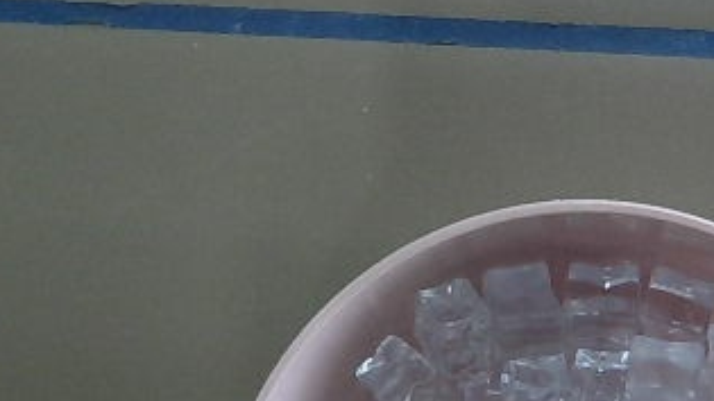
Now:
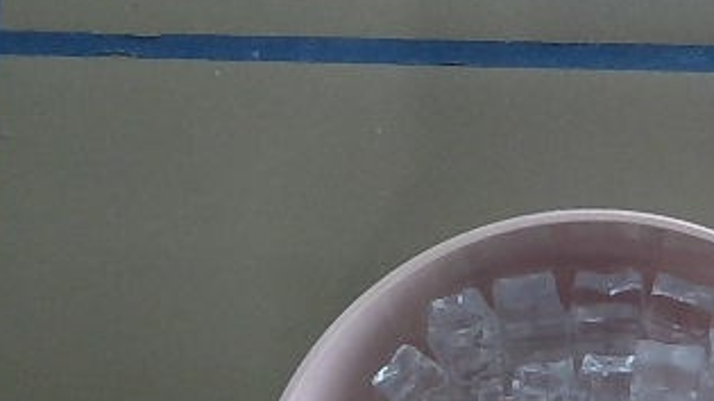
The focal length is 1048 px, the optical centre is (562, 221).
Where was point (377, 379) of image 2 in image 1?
[361, 371]
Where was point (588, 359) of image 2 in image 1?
[580, 354]
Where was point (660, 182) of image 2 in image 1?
[657, 171]
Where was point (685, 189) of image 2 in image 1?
[682, 178]
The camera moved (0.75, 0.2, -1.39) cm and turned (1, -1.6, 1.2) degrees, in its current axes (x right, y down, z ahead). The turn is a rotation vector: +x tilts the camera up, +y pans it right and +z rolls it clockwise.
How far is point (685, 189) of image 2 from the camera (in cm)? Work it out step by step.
Same point in image 1: (682, 178)
Lens distortion: small
With the camera's turn undone = (682, 178) rotated by (-1, 1.6, -1.2) degrees = (711, 193)
Shift in x = 711 - 685 = 26 px
Pixels from centre = 711 - 562 = 149 px
Depth = (focal length * move right - pixels from centre * move ahead) / shift = (1048 * 0.75 - 149 * (-1.39)) / 26 = (786 - (-207.11)) / 26 = 993.11 / 26 = 38.2 cm
